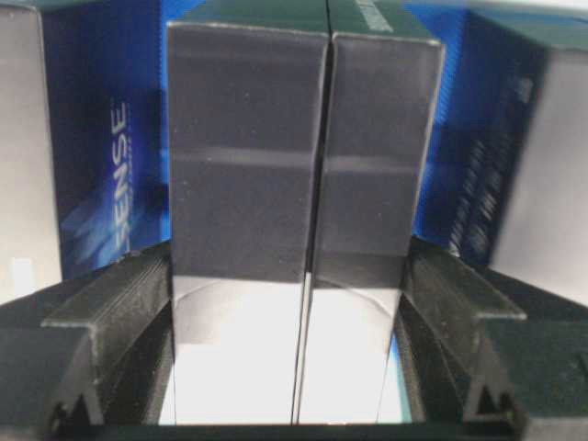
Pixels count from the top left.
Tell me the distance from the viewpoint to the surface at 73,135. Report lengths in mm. 143 mm.
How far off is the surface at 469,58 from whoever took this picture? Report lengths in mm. 178 mm.
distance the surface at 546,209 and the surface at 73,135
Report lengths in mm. 109 mm.
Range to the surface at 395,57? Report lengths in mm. 106 mm.
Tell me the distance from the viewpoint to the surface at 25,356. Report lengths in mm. 81 mm.
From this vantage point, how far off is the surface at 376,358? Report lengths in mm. 141 mm.
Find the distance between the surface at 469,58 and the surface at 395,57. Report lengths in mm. 83 mm.
